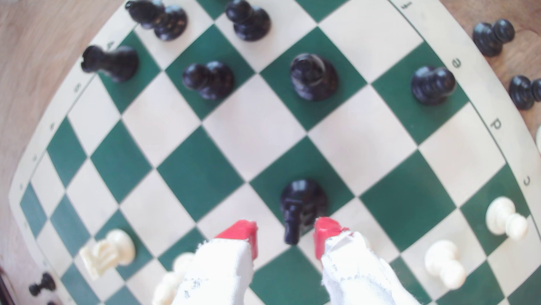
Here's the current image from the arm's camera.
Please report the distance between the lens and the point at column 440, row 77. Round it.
Approximately 5 in.
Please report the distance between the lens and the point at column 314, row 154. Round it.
Approximately 6 in.
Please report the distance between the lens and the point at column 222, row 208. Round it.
Approximately 7 in.
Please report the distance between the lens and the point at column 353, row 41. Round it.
Approximately 6 in.
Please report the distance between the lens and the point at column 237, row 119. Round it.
Approximately 7 in.
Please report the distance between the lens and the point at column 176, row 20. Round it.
Approximately 6 in.
